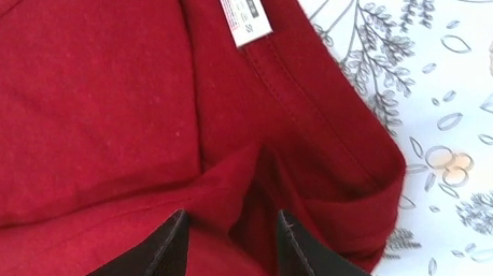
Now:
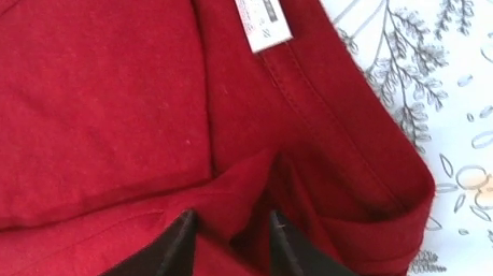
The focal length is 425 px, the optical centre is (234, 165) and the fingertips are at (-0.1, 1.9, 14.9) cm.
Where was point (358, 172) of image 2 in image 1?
[337, 155]
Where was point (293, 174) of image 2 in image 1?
[277, 161]
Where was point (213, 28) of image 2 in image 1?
[200, 25]
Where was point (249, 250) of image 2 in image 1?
[237, 233]
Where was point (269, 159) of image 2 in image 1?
[256, 150]
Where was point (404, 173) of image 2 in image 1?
[378, 155]
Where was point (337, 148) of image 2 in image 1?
[317, 134]
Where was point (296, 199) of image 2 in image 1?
[281, 184]
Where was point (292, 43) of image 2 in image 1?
[272, 37]
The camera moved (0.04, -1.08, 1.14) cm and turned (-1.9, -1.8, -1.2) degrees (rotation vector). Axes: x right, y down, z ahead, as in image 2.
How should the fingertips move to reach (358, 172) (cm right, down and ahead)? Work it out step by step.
Same point in image 1: (337, 155)
Lens distortion: small
Corrected for the turn = (337, 155) rotated by (1.9, 1.8, 1.2) degrees = (352, 143)
Shift in y = 143 - 172 = -29 px
Pixels from centre = 143 - 165 = -22 px
Depth = (focal length · move down - pixels from centre · move ahead) / shift = (425 · (-1.08) - (-22) · 1.14) / (-29) = (-459 - (-25.08)) / (-29) = -433.92 / (-29) = 15.0 cm
Right of the camera = (x - centre x) · depth / focal length = (358 - 234) · 15.0 / 425 = 4.4 cm
Down from the camera = (y - centre y) · depth / focal length = (172 - 165) · 15.0 / 425 = 0.2 cm
From the fingertips = (right, down, depth) - fingertips = (4.4, 0.2, 15.0) - (-0.1, 1.9, 14.9) = (4.5, -1.7, 0.1) cm
Between the fingers? maybe
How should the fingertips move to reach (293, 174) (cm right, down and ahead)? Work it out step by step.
Same point in image 1: (277, 161)
Lens distortion: small
Corrected for the turn = (277, 161) rotated by (1.9, 1.8, 1.2) degrees = (291, 148)
Shift in y = 148 - 174 = -26 px
Pixels from centre = 148 - 165 = -17 px
Depth = (focal length · move down - pixels from centre · move ahead) / shift = (425 · (-1.08) - (-17) · 1.14) / (-26) = (-459 - (-19.38)) / (-26) = -439.62 / (-26) = 16.9 cm
Right of the camera = (x - centre x) · depth / focal length = (293 - 234) · 16.9 / 425 = 2.3 cm
Down from the camera = (y - centre y) · depth / focal length = (174 - 165) · 16.9 / 425 = 0.4 cm
From the fingertips = (right, down, depth) - fingertips = (2.3, 0.4, 16.9) - (-0.1, 1.9, 14.9) = (2.4, -1.5, 2.0) cm
Between the fingers? no
